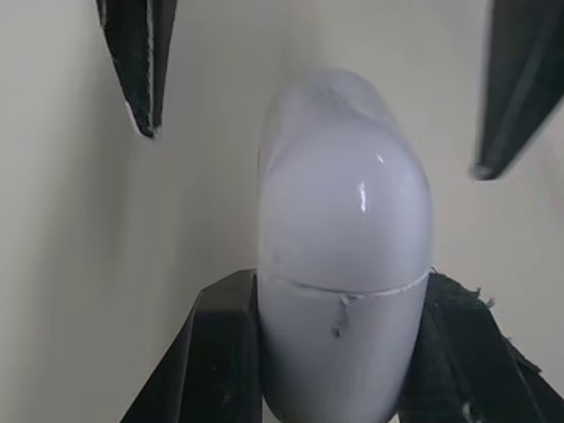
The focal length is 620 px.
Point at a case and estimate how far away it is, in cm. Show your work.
Location: (341, 250)
Edges: (258, 254), (430, 259)
Apparent size = √((430 − 258)² + (259 − 254)²) = 172 px
True size ≈ 1.9 cm
Distance = focal length × true size ÷ apparent size = 620 × 1.9 ÷ 172 = 6.8 cm
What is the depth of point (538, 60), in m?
0.09
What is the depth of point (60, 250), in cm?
17.6
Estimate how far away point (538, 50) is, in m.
0.09
